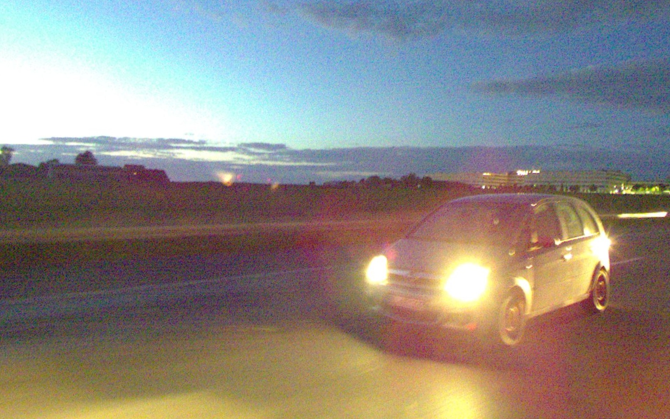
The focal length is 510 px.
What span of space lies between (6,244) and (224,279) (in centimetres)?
547

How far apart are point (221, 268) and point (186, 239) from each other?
11.8 feet

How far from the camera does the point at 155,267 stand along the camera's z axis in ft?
36.3

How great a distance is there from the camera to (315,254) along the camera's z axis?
14351 millimetres

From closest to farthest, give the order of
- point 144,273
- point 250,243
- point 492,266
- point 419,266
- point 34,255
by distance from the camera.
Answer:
point 492,266
point 419,266
point 144,273
point 34,255
point 250,243

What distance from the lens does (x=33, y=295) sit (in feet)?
25.3

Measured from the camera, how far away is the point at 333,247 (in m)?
16.6

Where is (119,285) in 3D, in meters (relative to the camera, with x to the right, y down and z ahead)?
(-3.81, 1.30, 8.74)

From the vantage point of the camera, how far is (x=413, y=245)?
21.3ft

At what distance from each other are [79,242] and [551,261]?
1070cm

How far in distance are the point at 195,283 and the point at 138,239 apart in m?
4.93

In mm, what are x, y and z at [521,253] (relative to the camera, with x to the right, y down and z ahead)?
(2013, 460, 5720)

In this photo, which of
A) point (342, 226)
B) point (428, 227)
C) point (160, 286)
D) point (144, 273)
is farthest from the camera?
point (342, 226)

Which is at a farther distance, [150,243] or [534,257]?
[150,243]

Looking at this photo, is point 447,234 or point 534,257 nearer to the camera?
point 534,257

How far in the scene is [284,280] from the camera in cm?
976

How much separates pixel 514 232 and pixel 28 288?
7.69 metres

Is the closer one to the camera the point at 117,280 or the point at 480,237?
the point at 480,237

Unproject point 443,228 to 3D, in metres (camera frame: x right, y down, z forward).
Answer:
(1.47, 0.25, 7.11)

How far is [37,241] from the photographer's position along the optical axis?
1135 centimetres

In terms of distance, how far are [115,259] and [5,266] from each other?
7.85 ft

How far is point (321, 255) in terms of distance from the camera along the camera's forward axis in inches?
555

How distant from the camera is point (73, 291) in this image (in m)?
8.05
